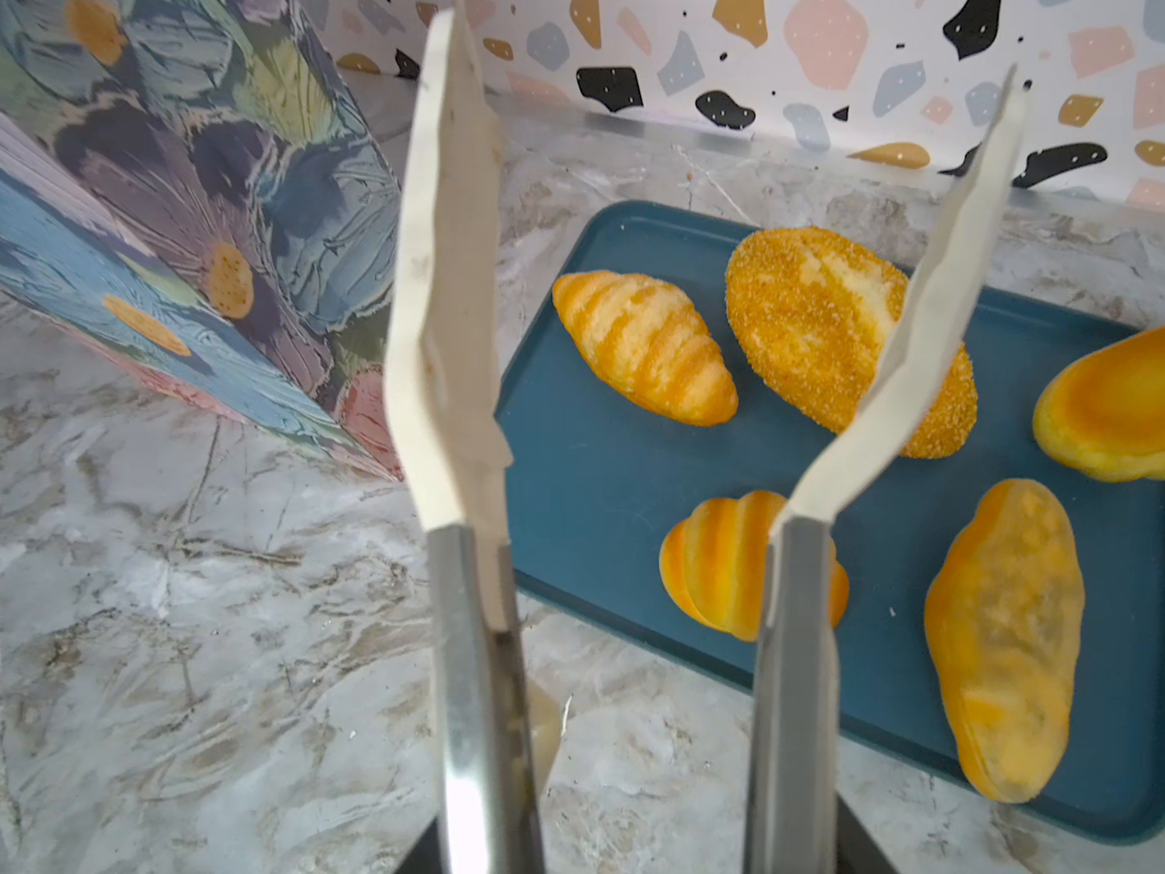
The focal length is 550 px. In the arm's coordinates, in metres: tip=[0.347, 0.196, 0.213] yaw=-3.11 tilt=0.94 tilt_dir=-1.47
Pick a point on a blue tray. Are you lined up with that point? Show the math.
Blue tray: pixel (609, 473)
Spot straight below the gripper: (673, 780)
Offset right in the image ≈ -0.032 m
Offset up in the image ≈ 0.150 m
Image right, in the arm's axes = (cos(yaw), sin(yaw)) = (cos(-3.11), sin(-3.11)) = (-1.000, -0.032)
Image up, in the arm's axes = (-sin(yaw), cos(yaw)) = (0.032, -1.000)
Move = offset right * image right + offset up * image up = -0.032 * (-1.000, -0.032) + 0.150 * (0.032, -1.000) = (0.037, -0.149) m
New position = tip + move = (0.347, 0.196) + (0.037, -0.149) = (0.384, 0.047) m
Distance to move = sqrt(0.037^2 + (-0.149)^2) = 0.154 m
Lined up (within 0.02 m)? 0.154 >= 0.02, so no
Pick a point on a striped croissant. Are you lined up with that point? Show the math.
Striped croissant: pixel (636, 329)
Spot straight below the gripper: (673, 780)
Offset right in the image ≈ -0.011 m
Offset up in the image ≈ 0.207 m
Image right, in the arm's axes = (cos(yaw), sin(yaw)) = (cos(-3.11), sin(-3.11)) = (-1.000, -0.032)
Image up, in the arm's axes = (-sin(yaw), cos(yaw)) = (0.032, -1.000)
Move = offset right * image right + offset up * image up = -0.011 * (-1.000, -0.032) + 0.207 * (0.032, -1.000) = (0.018, -0.207) m
New position = tip + move = (0.347, 0.196) + (0.018, -0.207) = (0.365, -0.011) m
Distance to move = sqrt(0.018^2 + (-0.207)^2) = 0.208 m
Lined up (within 0.02 m)? 0.208 >= 0.02, so no
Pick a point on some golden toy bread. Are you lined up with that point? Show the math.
Golden toy bread: pixel (714, 548)
Spot straight below the gripper: (673, 780)
Offset right in the image ≈ 0.024 m
Offset up in the image ≈ 0.091 m
Image right, in the arm's axes = (cos(yaw), sin(yaw)) = (cos(-3.11), sin(-3.11)) = (-1.000, -0.032)
Image up, in the arm's axes = (-sin(yaw), cos(yaw)) = (0.032, -1.000)
Move = offset right * image right + offset up * image up = 0.024 * (-1.000, -0.032) + 0.091 * (0.032, -1.000) = (-0.021, -0.092) m
New position = tip + move = (0.347, 0.196) + (-0.021, -0.092) = (0.326, 0.104) m
Distance to move = sqrt((-0.021)^2 + (-0.092)^2) = 0.094 m
Lined up (within 0.02 m)? 0.094 >= 0.02, so no
